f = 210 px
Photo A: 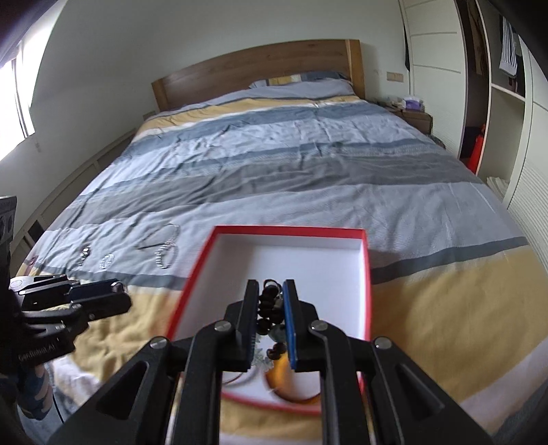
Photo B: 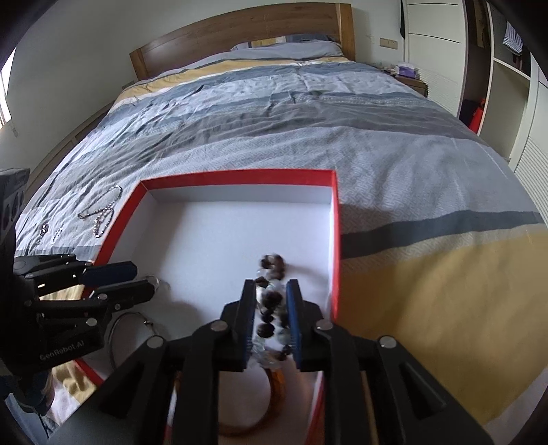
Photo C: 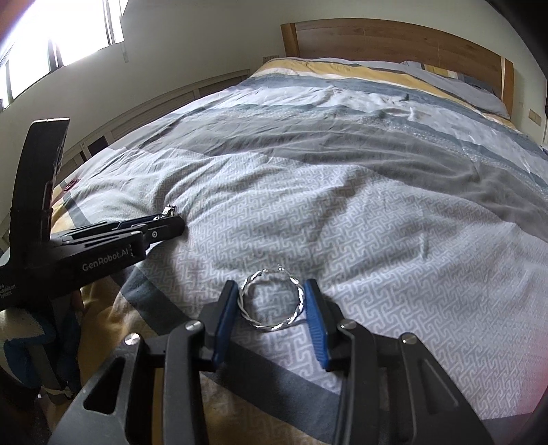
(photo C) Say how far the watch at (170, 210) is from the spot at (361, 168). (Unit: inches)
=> ~7.2in
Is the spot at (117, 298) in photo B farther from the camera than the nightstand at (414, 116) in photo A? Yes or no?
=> No
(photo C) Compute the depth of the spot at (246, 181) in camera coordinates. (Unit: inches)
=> ~7.7in
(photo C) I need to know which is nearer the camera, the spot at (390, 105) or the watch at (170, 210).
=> The watch at (170, 210)
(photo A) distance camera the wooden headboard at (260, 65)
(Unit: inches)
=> ~51.6in
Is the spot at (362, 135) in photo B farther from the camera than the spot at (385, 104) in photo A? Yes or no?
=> No
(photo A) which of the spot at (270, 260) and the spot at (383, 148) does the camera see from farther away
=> The spot at (383, 148)
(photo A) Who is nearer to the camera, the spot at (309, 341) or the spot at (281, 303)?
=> The spot at (309, 341)
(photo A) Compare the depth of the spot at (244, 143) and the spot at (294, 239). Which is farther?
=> The spot at (244, 143)
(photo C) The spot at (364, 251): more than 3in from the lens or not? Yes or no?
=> Yes
